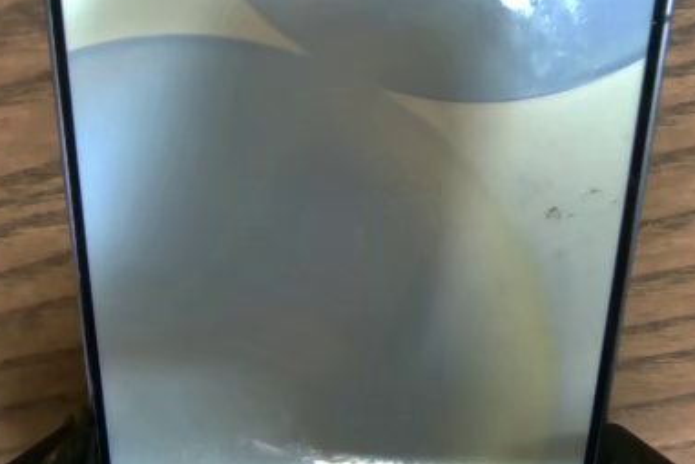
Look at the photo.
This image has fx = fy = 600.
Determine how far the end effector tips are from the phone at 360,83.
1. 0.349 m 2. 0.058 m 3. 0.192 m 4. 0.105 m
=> 2. 0.058 m
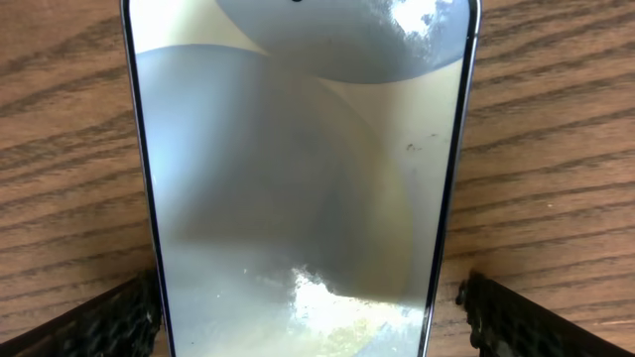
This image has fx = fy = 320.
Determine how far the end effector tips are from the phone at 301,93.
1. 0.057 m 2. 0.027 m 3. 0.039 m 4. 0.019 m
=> 1. 0.057 m
